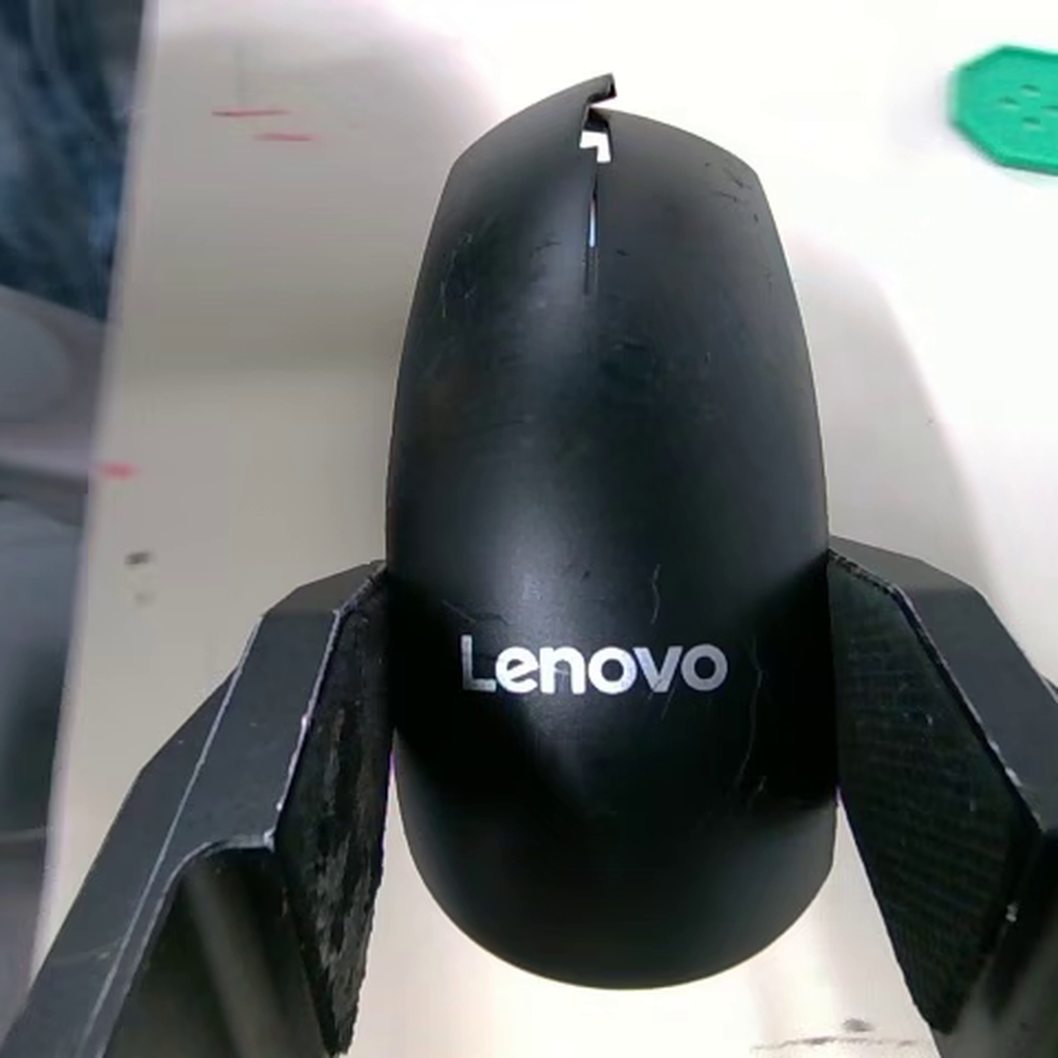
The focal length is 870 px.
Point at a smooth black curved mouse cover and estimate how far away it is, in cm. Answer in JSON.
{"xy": [611, 688], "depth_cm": 7.9}
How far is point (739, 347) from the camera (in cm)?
9.4
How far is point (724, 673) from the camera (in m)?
0.081
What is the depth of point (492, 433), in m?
0.090
